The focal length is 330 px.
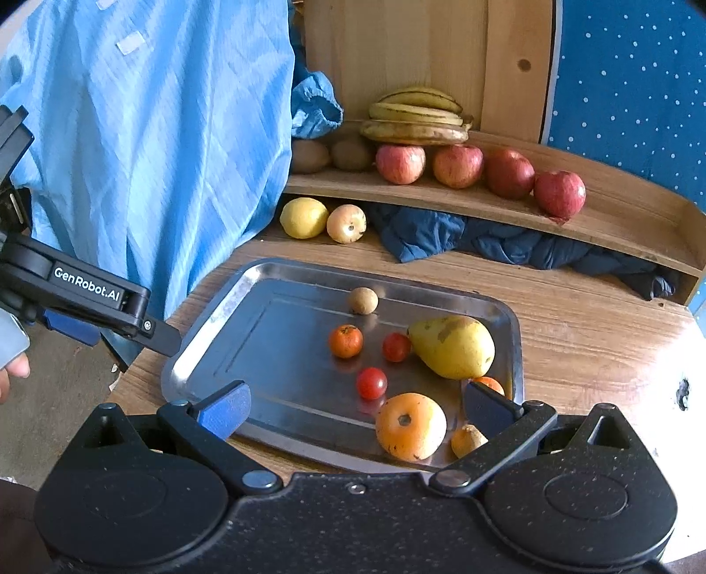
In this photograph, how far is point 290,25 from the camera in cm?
34.0

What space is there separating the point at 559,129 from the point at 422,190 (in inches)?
8.90

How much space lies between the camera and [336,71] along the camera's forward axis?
389 mm

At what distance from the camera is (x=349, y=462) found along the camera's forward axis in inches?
7.98

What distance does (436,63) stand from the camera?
1.142 ft

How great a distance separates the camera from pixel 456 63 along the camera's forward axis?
33.9 centimetres

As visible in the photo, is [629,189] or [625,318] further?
[629,189]

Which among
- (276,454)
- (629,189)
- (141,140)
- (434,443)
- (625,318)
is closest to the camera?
(434,443)

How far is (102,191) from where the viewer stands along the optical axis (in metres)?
0.234

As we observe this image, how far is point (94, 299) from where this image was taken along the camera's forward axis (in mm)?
107

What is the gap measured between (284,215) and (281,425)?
0.269m

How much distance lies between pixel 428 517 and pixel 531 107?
1.565 ft

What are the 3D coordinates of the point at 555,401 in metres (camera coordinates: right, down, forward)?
(0.172, 0.083, 0.241)

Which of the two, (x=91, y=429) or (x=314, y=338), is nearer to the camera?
(x=91, y=429)

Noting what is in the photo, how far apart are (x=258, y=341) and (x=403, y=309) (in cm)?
14.4

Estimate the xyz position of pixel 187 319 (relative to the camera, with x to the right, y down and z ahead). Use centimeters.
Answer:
(-18.1, 1.4, 31.9)

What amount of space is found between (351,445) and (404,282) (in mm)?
176

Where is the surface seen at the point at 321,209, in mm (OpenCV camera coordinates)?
(-45, -123, 405)

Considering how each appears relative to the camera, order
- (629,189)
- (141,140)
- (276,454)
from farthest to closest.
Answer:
(629,189) > (141,140) > (276,454)

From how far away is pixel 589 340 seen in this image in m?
0.287

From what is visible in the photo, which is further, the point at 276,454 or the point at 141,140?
the point at 141,140

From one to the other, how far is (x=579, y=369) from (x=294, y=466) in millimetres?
269

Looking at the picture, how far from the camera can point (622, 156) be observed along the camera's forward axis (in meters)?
0.324
